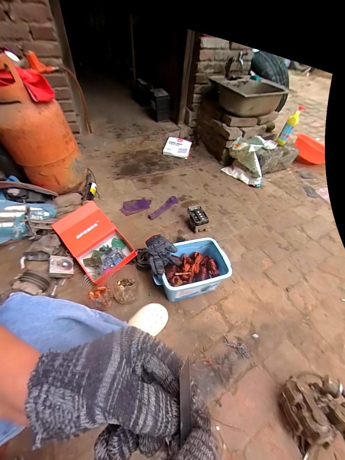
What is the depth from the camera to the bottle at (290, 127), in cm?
126.6
